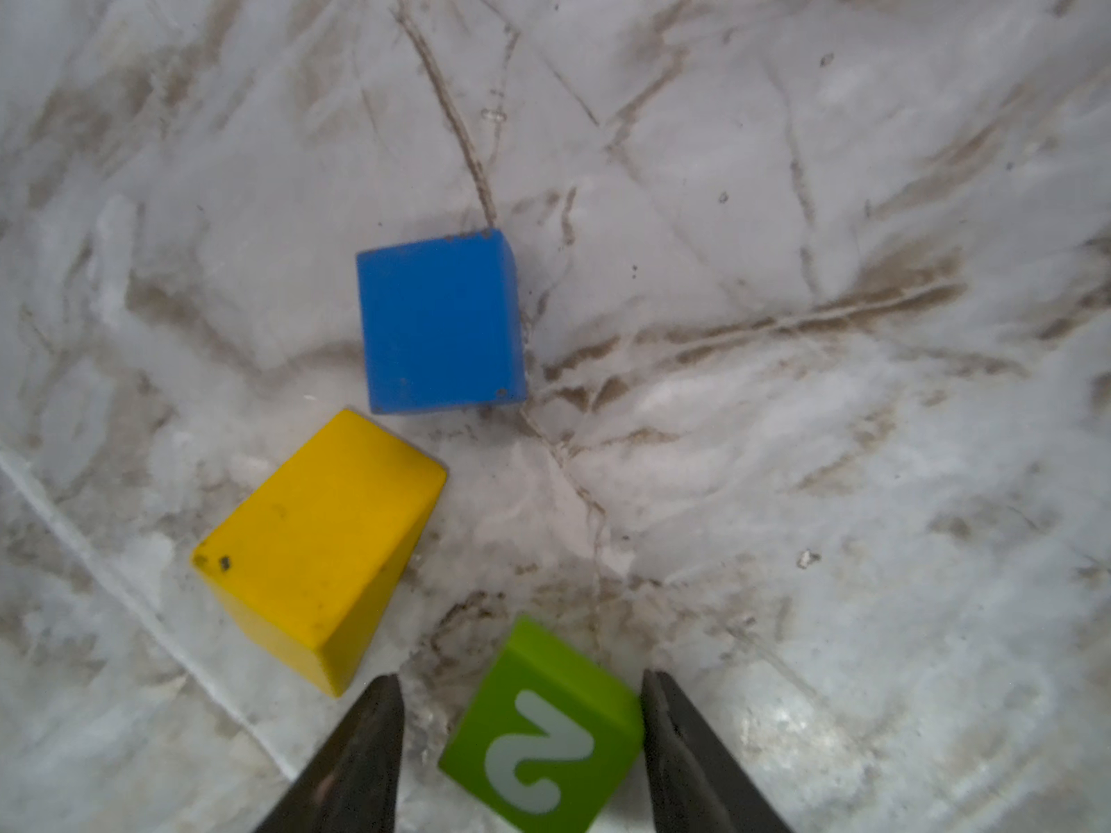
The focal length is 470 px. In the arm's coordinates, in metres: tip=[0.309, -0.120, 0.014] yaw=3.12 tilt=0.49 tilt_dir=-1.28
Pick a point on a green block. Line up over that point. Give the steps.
Green block: at (549, 736)
Spot straight below the gripper: (521, 711)
Gap right in the image ≈ 0.006 m
Gap up in the image ≈ -0.001 m
Image right, in the arm's axes = (cos(yaw), sin(yaw)) = (cos(3.12), sin(3.12)) = (-1.000, 0.022)
Image up, in the arm's axes = (-sin(yaw), cos(yaw)) = (-0.022, -1.000)
Move = gap right × image right + gap up × image up = 0.006 × (-1.000, 0.022) + (-0.001) × (-0.022, -1.000) = (-0.006, 0.001) m
Goal = tip + move = (0.309, -0.120) + (-0.006, 0.001) = (0.303, -0.119) m
Distance to move = √((-0.006)² + 0.001²) = 0.006 m
Lined up before moving (within 0.02 m)? 0.006 < 0.02, so yes
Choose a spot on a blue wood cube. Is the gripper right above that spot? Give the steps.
Blue wood cube: at (443, 339)
Spot straight below the gripper: (521, 711)
Gap right in the image ≈ -0.013 m
Gap up in the image ≈ 0.068 m
Image right, in the arm's axes = (cos(yaw), sin(yaw)) = (cos(3.12), sin(3.12)) = (-1.000, 0.022)
Image up, in the arm's axes = (-sin(yaw), cos(yaw)) = (-0.022, -1.000)
Move = gap right × image right + gap up × image up = -0.013 × (-1.000, 0.022) + 0.068 × (-0.022, -1.000) = (0.012, -0.068) m
Goal = tip + move = (0.309, -0.120) + (0.012, -0.068) = (0.321, -0.188) m
Distance to move = √(0.012² + (-0.068)²) = 0.069 m
Lined up (within 0.02 m)? 0.069 ≥ 0.02, so no
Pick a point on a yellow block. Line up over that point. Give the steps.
Yellow block: at (304, 559)
Spot straight below the gripper: (521, 711)
Gap right in the image ≈ -0.038 m
Gap up in the image ≈ 0.030 m
Image right, in the arm's axes = (cos(yaw), sin(yaw)) = (cos(3.12), sin(3.12)) = (-1.000, 0.022)
Image up, in the arm's axes = (-sin(yaw), cos(yaw)) = (-0.022, -1.000)
Move = gap right × image right + gap up × image up = -0.038 × (-1.000, 0.022) + 0.030 × (-0.022, -1.000) = (0.037, -0.031) m
Goal = tip + move = (0.309, -0.120) + (0.037, -0.031) = (0.346, -0.151) m
Distance to move = √(0.037² + (-0.031)²) = 0.048 m
Lined up before moving (within 0.02 m)? 0.048 ≥ 0.02, so no
